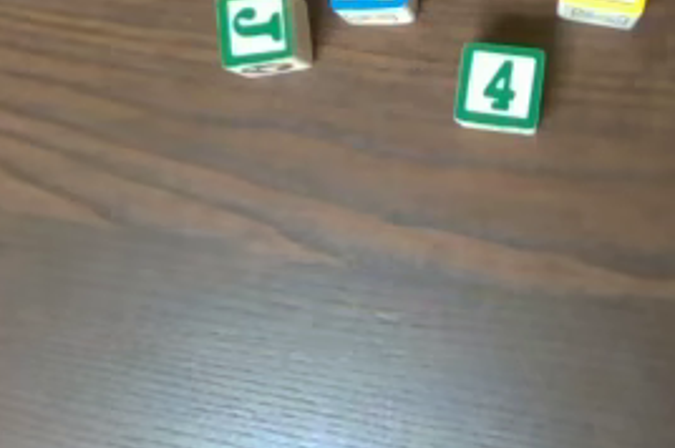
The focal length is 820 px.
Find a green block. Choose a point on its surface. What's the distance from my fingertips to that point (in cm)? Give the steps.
Where the fingertips would meet: pixel (343, 414), depth ≈ 9.5 cm
Green block: pixel (499, 69), depth ≈ 30.2 cm
Forward = object depth - fingertip depth = 30.2 - 9.5 = 20.7 cm
Right of the fingertips ≈ 5.7 cm
Down from the fingertips ≈ -5.2 cm
Total distance = √(forward² + right² + down²) = √(20.7² + 5.7² + (-5.2)²) = 22.1 cm
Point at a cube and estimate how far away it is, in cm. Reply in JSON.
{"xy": [265, 39], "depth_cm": 32.2}
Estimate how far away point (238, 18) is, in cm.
32.5
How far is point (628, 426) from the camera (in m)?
0.310
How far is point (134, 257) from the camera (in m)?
0.358
